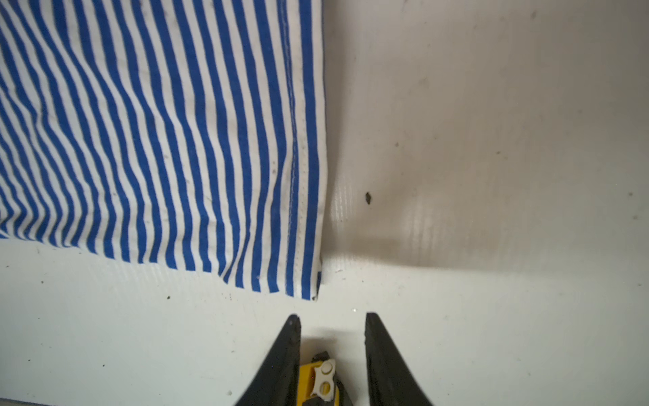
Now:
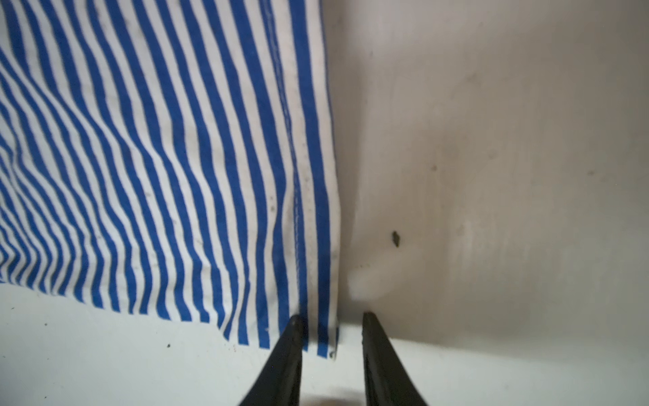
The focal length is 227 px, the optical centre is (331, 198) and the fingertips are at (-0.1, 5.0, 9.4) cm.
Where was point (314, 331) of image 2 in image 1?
[298, 278]
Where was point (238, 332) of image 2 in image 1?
[236, 276]
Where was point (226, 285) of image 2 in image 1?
[229, 237]
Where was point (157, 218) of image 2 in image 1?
[172, 178]
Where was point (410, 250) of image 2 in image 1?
[378, 206]
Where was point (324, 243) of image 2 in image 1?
[313, 200]
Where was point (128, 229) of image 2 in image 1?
[144, 187]
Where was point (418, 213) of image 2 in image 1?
[385, 178]
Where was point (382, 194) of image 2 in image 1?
[359, 162]
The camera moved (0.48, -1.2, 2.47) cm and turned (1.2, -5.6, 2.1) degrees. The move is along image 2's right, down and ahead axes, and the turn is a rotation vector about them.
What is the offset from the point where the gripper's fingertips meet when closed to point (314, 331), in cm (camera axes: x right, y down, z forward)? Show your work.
Match in image 1: (298, 278)
Lens distortion: small
Without the rotation = (298, 278) rotated by (-1.2, 5.6, -2.1) degrees = (323, 283)
Parallax in y = 283 − 331 = -48 px
Pixels from centre = 283 − 198 = 85 px
Depth = (focal length × move down − pixels from centre × move ahead) / parallax = (227 × (-1.2) − 85 × 2.47) / (-48) = (-272.4 − 209.95) / (-48) = -482.35 / (-48) = 10.0 cm
Right of the camera ≈ -0.7 cm
Down from the camera ≈ 5.5 cm
From the fingertips = (right, down, depth) − fingertips = (-0.7, 5.5, 10.0) − (-0.1, 5.0, 9.4) = (-0.6, 0.5, 0.6) cm
Would the fingertips close on that exact spot? yes
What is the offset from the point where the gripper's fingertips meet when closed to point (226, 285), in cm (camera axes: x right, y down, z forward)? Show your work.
Match in image 1: (229, 237)
Lens distortion: small
Without the rotation = (229, 237) rotated by (-1.2, 5.6, -2.1) degrees = (256, 244)
Parallax in y = 244 − 285 = -41 px
Pixels from centre = 244 − 198 = 46 px
Depth = (focal length × move down − pixels from centre × move ahead) / parallax = (227 × (-1.2) − 46 × 2.47) / (-41) = (-272.4 − 113.62) / (-41) = -386.02 / (-41) = 9.4 cm
Right of the camera ≈ -4.4 cm
Down from the camera ≈ 3.4 cm
From the fingertips = (right, down, depth) − fingertips = (-4.4, 3.4, 9.4) − (-0.1, 5.0, 9.4) = (-4.3, -1.6, 0.0) cm
Would the fingertips close on that exact spot? maybe
